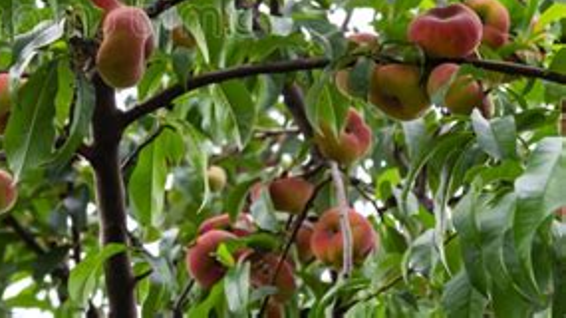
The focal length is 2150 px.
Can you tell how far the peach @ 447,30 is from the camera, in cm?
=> I'd estimate 200.0 cm.
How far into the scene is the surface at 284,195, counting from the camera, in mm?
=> Around 2421 mm.
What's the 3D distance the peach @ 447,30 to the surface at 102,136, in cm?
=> About 35.0 cm apart.
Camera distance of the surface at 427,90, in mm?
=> Roughly 2014 mm from the viewpoint.
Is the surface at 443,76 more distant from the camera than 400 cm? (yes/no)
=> no
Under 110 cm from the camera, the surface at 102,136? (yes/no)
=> no
